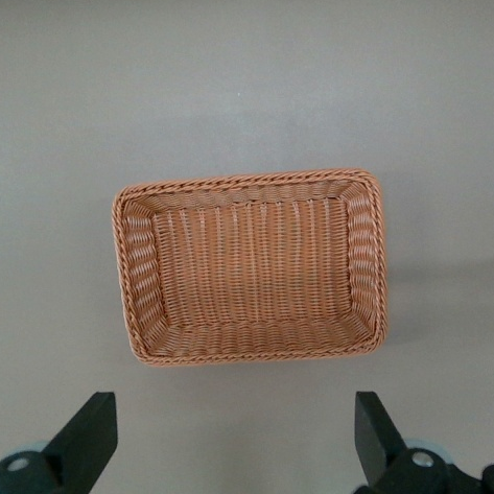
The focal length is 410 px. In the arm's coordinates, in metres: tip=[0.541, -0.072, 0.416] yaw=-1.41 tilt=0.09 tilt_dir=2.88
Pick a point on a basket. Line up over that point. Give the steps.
Basket: at (241, 266)
Going straight down, the gripper lands at: (265, 241)
Error right in the image ~ -0.035 m
Error up in the image ~ -0.035 m
Image right, in the arm's axes = (cos(yaw), sin(yaw)) = (cos(-1.41), sin(-1.41)) = (0.160, -0.987)
Image up, in the arm's axes = (-sin(yaw), cos(yaw)) = (0.987, 0.160)
Move = error right * image right + error up * image up = -0.035 * (0.160, -0.987) + (-0.035) * (0.987, 0.160) = (-0.040, 0.029) m
Goal = tip + move = (0.541, -0.072) + (-0.040, 0.029) = (0.501, -0.043) m
Length of the move = sqrt((-0.040)**2 + 0.029**2) = 0.049 m
Lined up already (within 0.02 m)? 0.049 >= 0.02, so no
